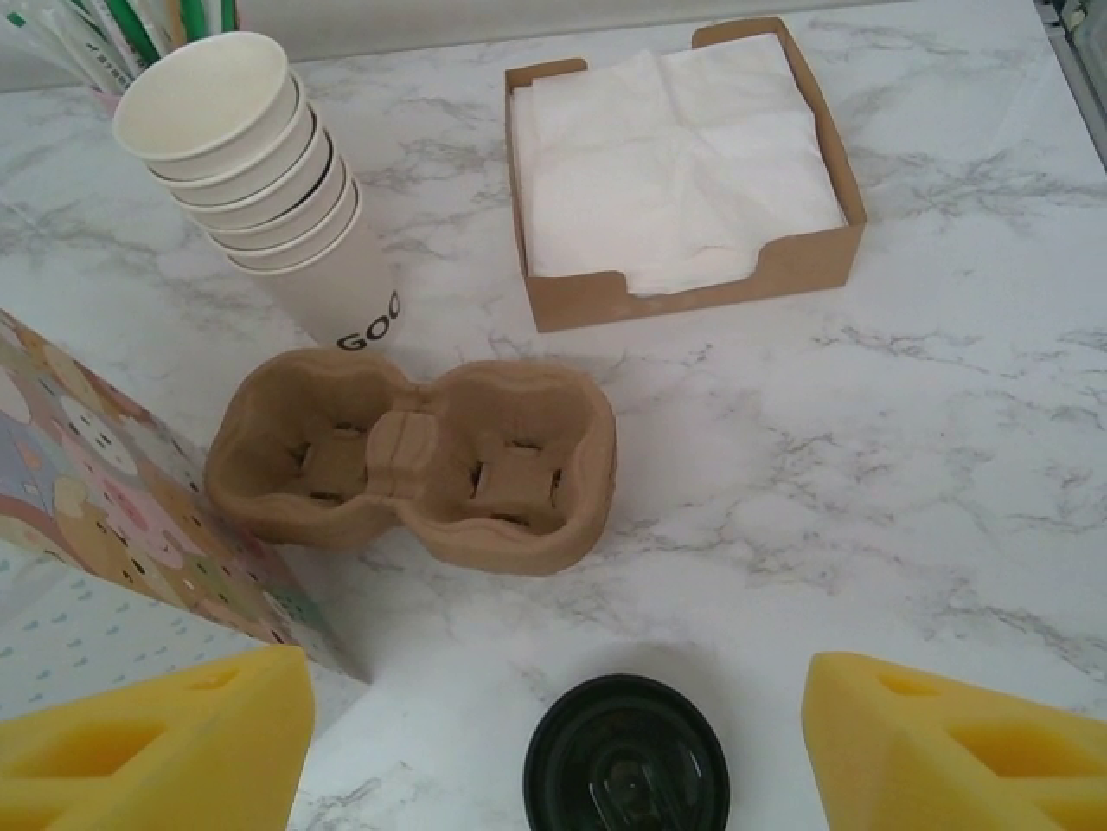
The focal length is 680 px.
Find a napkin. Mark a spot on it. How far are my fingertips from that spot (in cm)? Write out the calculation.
Where the fingertips would meet: pixel (556, 680), depth ≈ 9.3 cm
Napkin: pixel (666, 165), depth ≈ 45.0 cm
Ahead = object depth - fingertip depth = 45.0 - 9.3 = 35.7 cm
Right of the fingertips ≈ 7.4 cm
Down from the fingertips ≈ -20.4 cm
Straight-line distance = sqrt(ahead^2 + right^2 + down^2) = sqrt(35.7^2 + 7.4^2 + (-20.4)^2) = 41.8 cm
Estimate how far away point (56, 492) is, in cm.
20.6
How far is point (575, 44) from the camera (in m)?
0.61
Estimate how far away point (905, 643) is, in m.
0.34
